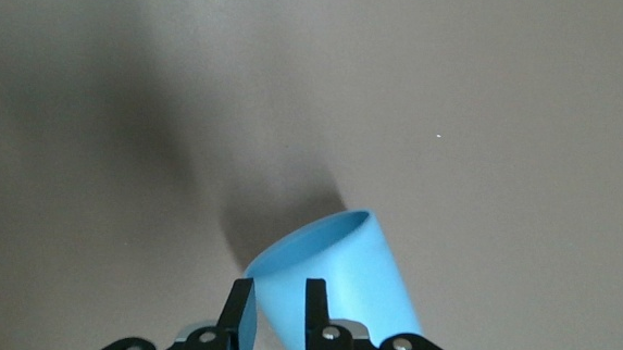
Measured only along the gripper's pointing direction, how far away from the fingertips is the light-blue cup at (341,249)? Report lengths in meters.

0.017 meters

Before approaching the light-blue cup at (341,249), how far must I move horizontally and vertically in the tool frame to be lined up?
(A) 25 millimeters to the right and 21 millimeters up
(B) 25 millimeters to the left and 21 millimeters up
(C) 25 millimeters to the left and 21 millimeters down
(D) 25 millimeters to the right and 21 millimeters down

A

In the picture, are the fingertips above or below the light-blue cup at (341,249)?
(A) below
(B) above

A

